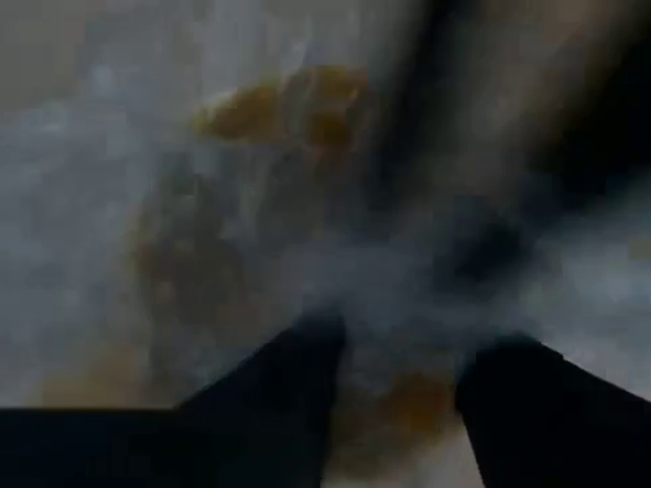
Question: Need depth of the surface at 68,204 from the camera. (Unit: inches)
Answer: 6.3 inches.

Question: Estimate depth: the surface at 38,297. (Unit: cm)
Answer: 15.4 centimetres.

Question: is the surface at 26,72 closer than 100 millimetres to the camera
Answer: No.

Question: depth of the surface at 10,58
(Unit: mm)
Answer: 167 millimetres.

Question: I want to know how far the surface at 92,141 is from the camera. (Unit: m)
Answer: 0.164 metres.

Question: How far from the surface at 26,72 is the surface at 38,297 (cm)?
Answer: 8.4 centimetres.

